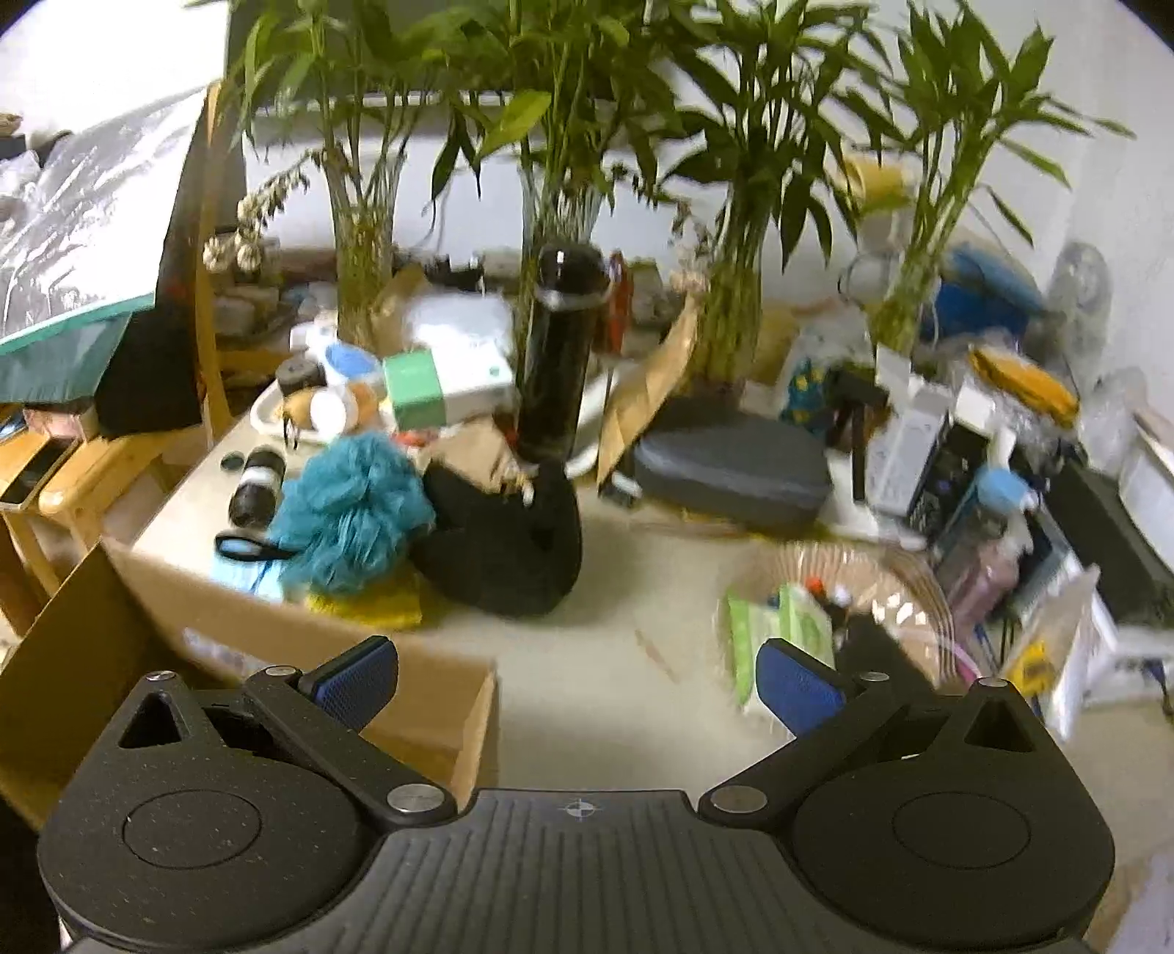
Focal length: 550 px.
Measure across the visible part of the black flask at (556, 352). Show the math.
Actual span ≈ 6.2 cm
Opposite edges: (526, 348), (588, 357)
Span in the image = sqrt((588 - 526)^2 + (357 - 348)^2) = 63 px
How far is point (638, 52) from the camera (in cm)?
43.1
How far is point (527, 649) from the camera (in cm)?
43.7
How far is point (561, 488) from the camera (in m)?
0.434
